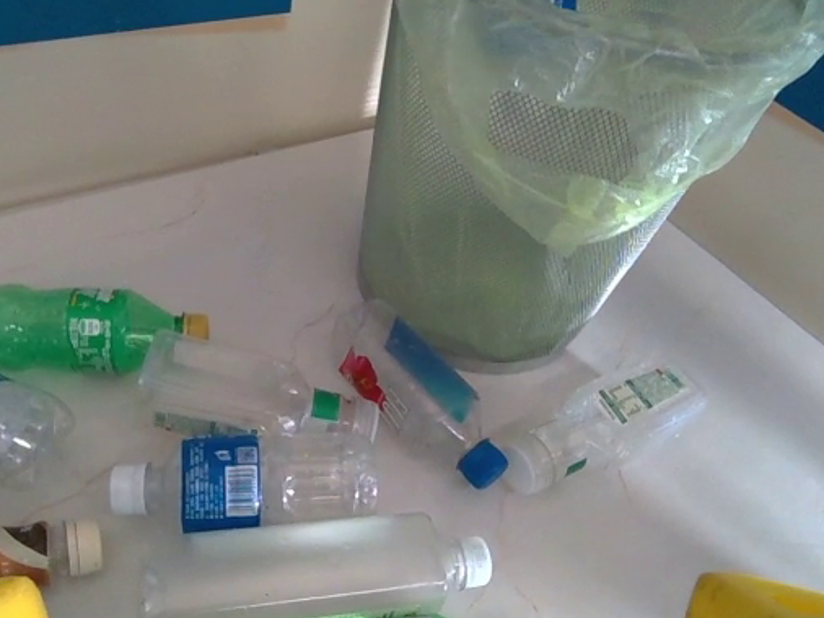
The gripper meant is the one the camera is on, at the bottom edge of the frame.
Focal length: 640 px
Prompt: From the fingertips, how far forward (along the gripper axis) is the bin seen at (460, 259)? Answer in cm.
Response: 36.9 cm along the approach axis.

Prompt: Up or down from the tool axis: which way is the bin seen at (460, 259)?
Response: You'd move down.

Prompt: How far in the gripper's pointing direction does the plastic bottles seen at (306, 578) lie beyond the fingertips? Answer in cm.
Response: It's 19.7 cm.

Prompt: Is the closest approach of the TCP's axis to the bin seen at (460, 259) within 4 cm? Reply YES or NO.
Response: NO

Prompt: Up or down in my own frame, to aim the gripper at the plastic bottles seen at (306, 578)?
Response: Move the gripper down.

